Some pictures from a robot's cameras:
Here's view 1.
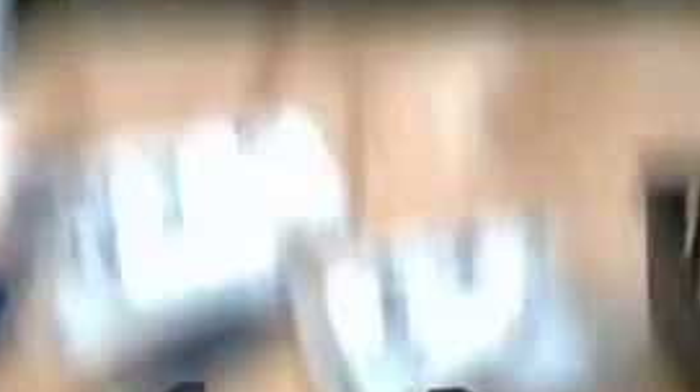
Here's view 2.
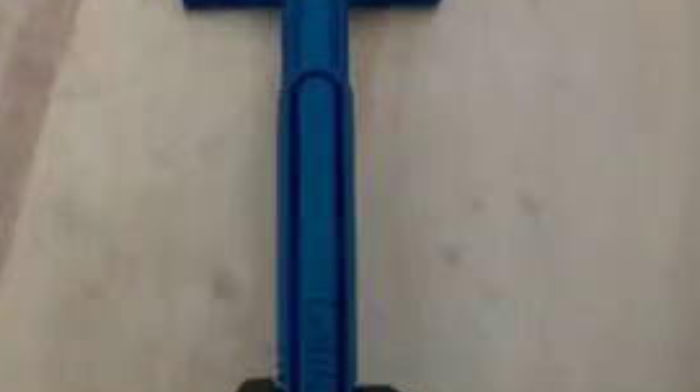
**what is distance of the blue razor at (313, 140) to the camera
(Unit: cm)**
11 cm

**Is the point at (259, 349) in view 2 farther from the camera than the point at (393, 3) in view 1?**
no

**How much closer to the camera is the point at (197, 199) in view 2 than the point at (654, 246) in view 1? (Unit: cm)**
15 cm

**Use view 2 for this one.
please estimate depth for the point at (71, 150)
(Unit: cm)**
12 cm

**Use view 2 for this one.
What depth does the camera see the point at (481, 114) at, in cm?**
13 cm

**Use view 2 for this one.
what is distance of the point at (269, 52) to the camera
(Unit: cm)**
13 cm

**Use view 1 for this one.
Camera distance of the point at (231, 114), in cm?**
47 cm

